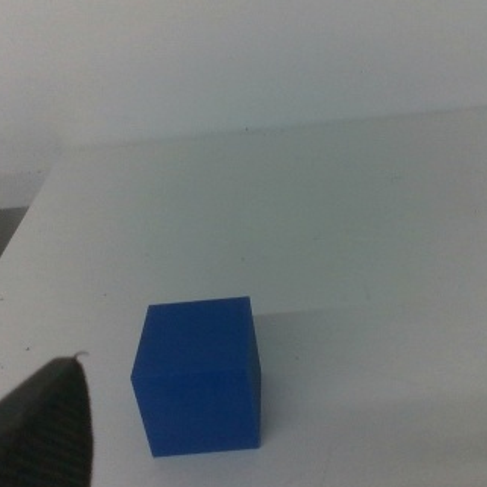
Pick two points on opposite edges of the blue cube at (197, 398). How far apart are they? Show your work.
Actual size ≈ 6.8 cm
Opposite edges: (189, 302), (202, 451)
Size in pixels = √((202 - 189)² + (451 - 302)²) = 150 px
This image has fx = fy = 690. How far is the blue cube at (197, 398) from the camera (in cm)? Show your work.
Depth = focal length × actual size / size in pixels = 690 × 6.8 / 150 = 31.3 cm
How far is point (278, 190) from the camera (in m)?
0.527
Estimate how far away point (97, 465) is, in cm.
31.5
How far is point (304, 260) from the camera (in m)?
0.442
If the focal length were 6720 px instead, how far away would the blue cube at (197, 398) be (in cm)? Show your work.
Depth = focal length × actual size / size in pixels = 6720 × 6.8 / 150 = 304.6 cm
